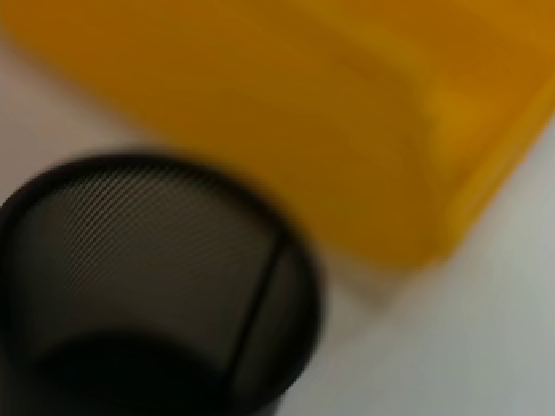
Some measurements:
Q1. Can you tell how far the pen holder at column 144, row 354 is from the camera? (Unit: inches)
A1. 12.9

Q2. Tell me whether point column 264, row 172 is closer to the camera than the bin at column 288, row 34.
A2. no

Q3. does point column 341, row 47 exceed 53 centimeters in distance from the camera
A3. no

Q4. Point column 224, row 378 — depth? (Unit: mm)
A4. 323

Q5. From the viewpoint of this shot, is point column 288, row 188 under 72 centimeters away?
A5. yes

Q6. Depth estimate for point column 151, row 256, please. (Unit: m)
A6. 0.294

